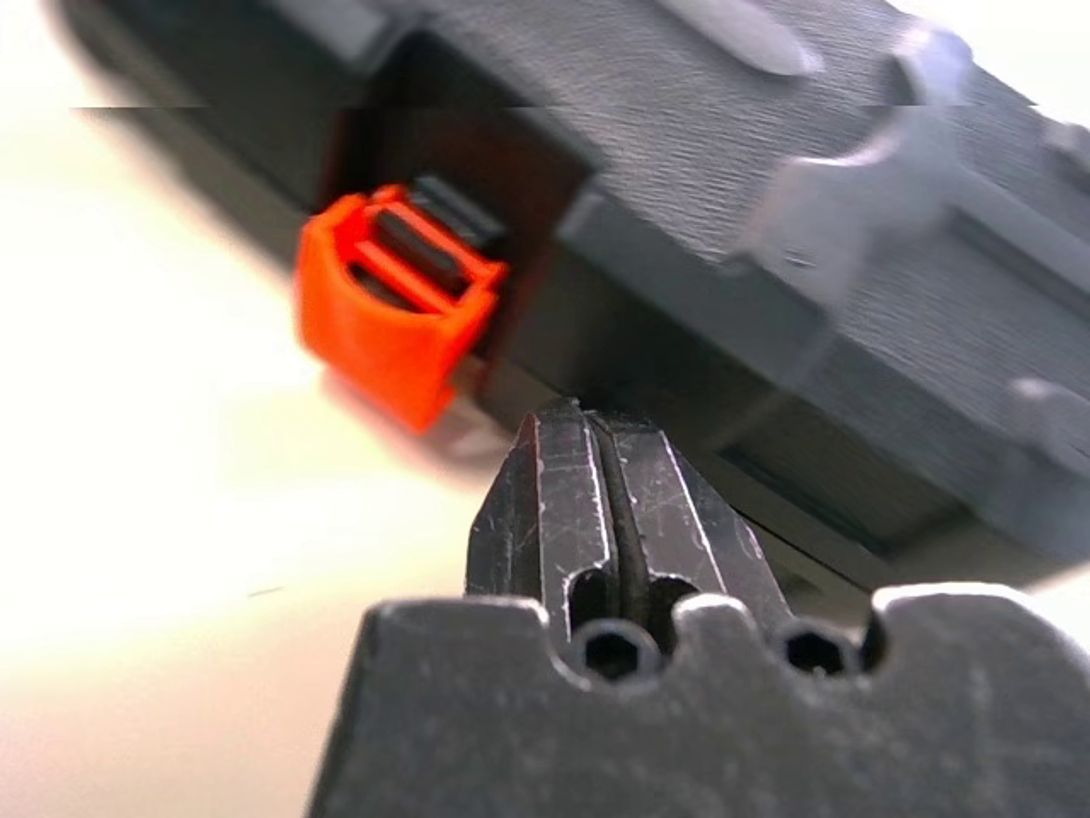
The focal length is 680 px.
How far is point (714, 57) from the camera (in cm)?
10.9
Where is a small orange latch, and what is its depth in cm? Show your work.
Position in the image: (395, 297)
Endpoints: (303, 229), (466, 353)
Size in pixels = sqrt((466 - 303)**2 + (353 - 229)**2) = 205 px
True size ~ 3.0 cm
Depth = focal length * true size / size in pixels = 680 * 3.0 / 205 = 10.0 cm
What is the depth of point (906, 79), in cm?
11.6
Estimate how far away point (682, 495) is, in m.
0.071
